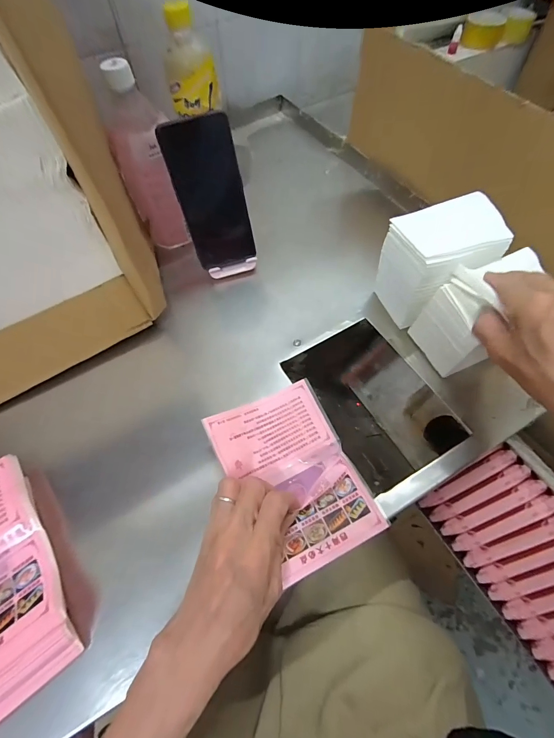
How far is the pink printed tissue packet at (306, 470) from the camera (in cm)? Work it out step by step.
Edge pixels: (253, 401), (334, 560)
Physical size: about 16.7 cm
Apparent size = sqrt((334 - 253)^2 + (560 - 401)^2) = 178 px
Focal length: about 330 px
Depth = focal length * physical size / apparent size = 330 * 16.7 / 178 = 31.0 cm
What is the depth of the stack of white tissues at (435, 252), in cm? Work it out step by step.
Edge pixels: (375, 292), (492, 203)
Physical size: about 16.3 cm
Apparent size = sqrt((492 - 375)^2 + (292 - 203)^2) = 147 px
Depth = focal length * physical size / apparent size = 330 * 16.3 / 147 = 36.6 cm
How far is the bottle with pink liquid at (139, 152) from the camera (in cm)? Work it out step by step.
Edge pixels: (122, 57), (161, 248)
Physical size: about 24.5 cm
Apparent size = sqrt((161 - 122)^2 + (248 - 57)^2) = 195 px
Depth = focal length * physical size / apparent size = 330 * 24.5 / 195 = 41.5 cm
